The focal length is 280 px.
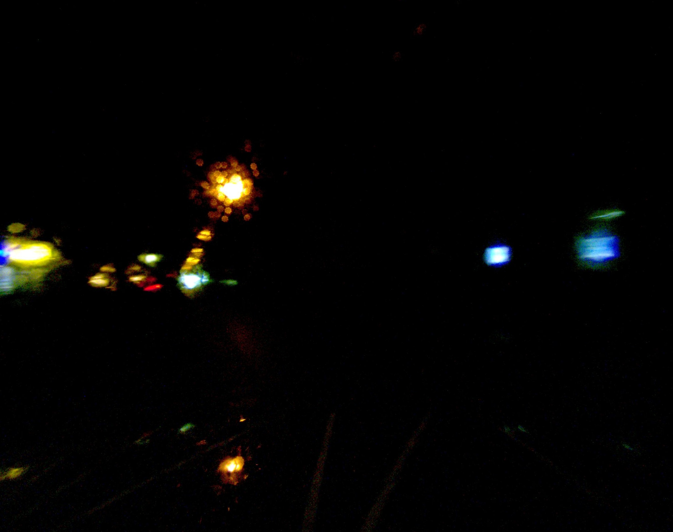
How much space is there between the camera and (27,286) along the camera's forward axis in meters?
9.84

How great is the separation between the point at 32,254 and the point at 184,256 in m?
62.6

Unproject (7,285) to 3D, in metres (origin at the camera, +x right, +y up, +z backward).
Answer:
(-12.60, -0.73, -10.82)

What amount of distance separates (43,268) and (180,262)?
2421 inches

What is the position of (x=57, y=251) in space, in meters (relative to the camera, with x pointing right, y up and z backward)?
(-9.02, 0.45, -9.17)

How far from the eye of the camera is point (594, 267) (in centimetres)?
943

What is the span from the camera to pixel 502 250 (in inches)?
478

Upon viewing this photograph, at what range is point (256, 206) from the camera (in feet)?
162

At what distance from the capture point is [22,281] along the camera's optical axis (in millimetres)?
9735

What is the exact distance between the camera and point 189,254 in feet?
239

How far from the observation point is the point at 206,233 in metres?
47.3

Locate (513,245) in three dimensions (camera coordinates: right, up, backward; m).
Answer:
(6.94, 0.80, -11.21)

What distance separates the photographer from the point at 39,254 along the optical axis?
9800mm

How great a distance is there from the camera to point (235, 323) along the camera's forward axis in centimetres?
950
